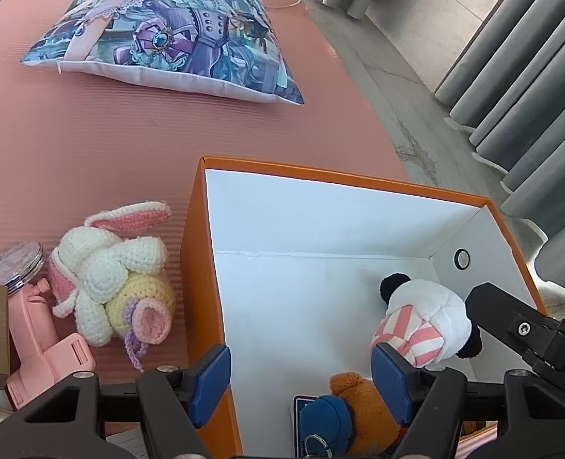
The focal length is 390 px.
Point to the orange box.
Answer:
(199,277)

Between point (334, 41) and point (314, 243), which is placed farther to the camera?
point (334, 41)

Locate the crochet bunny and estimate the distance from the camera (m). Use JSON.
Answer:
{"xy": [116, 277], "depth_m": 0.234}

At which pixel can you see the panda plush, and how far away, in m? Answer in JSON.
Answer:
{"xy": [426, 323], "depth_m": 0.295}

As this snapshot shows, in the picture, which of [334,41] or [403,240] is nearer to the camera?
[403,240]

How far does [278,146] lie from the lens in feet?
1.582

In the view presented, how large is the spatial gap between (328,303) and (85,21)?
42.3cm

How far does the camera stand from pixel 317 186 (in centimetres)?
30.0

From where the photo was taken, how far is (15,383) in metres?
0.202

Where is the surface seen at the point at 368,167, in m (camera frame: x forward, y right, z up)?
(0.522, 0.118, 0.088)

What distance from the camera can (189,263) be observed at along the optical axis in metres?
0.281

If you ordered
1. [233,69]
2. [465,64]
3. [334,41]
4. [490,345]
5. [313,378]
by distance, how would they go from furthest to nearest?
[334,41] > [465,64] > [233,69] > [490,345] > [313,378]

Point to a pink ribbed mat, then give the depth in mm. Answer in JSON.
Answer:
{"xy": [44, 163], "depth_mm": 350}

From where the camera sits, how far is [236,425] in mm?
159

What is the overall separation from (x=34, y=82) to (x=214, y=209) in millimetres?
361

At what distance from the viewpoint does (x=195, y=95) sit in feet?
1.623

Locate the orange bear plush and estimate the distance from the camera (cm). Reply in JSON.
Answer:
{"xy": [356, 411], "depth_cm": 24.0}

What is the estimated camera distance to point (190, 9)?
420 mm

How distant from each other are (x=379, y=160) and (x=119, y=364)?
43.5 cm

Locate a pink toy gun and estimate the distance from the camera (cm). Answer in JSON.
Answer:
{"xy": [44, 354], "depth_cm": 21.4}

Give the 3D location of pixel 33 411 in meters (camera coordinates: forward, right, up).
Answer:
(0.068, -0.059, -0.040)

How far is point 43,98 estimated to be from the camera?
40.5cm

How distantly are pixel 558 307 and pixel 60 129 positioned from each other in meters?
0.760
